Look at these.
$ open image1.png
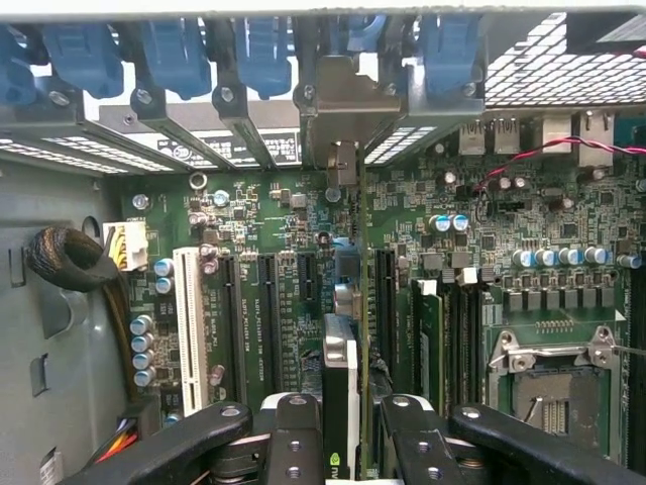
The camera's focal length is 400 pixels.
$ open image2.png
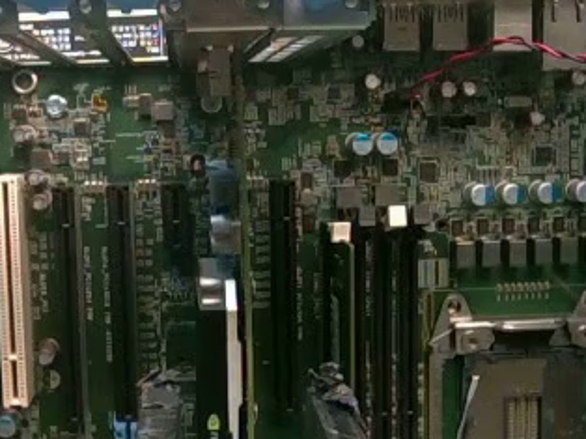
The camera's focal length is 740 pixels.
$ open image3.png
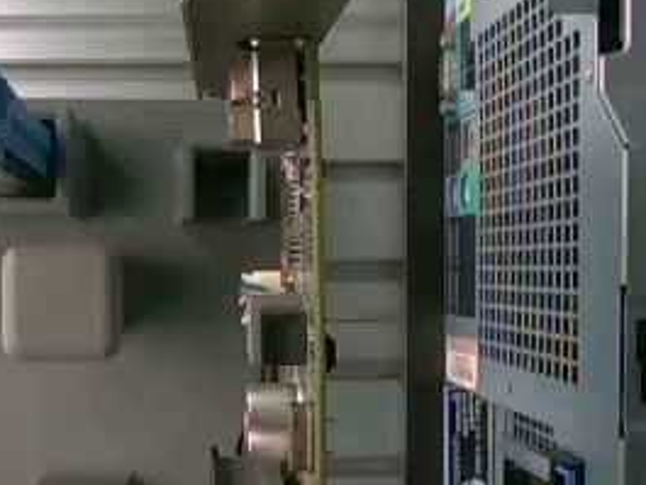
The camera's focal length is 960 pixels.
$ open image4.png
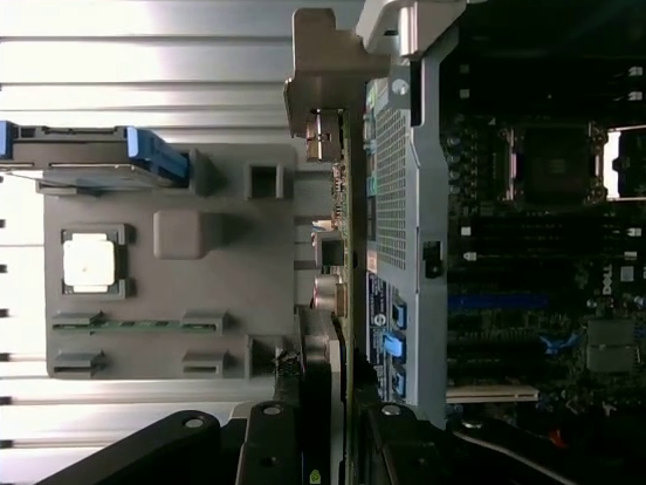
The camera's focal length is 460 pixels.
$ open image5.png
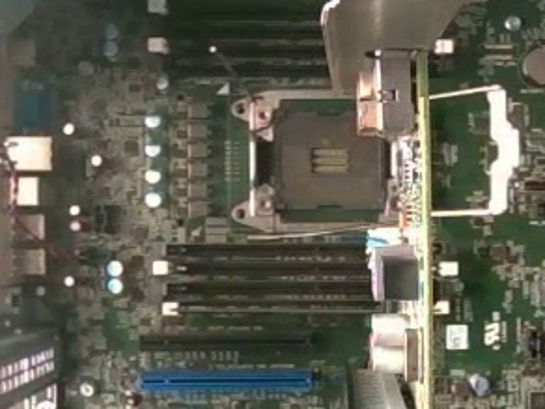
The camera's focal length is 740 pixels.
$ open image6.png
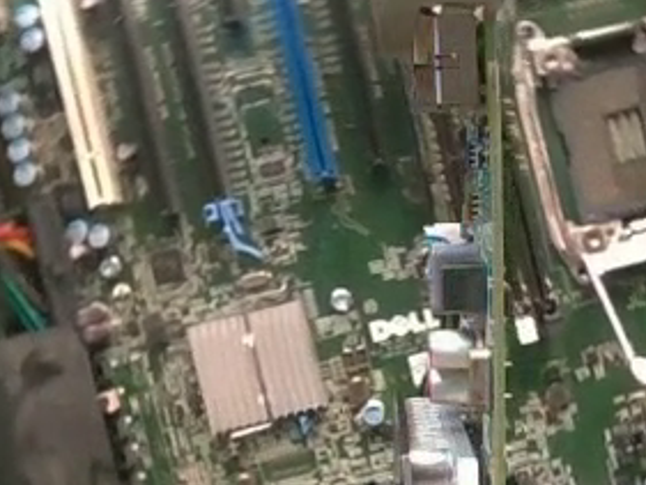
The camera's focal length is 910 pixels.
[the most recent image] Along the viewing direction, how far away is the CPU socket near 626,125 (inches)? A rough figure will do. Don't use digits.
thirteen inches

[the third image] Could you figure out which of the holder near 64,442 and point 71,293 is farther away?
the holder near 64,442

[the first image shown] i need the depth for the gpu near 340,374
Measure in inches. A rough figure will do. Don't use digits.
five inches

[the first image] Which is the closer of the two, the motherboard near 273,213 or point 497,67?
point 497,67

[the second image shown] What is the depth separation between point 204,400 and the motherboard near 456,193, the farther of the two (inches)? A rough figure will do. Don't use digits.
three inches

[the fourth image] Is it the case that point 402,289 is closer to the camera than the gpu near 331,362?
no

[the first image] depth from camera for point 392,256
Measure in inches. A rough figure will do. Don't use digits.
eight inches

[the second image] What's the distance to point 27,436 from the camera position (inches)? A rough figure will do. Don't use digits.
eleven inches

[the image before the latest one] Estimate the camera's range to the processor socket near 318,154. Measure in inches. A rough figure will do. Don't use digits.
fifteen inches

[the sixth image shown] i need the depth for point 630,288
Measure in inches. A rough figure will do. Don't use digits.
thirteen inches

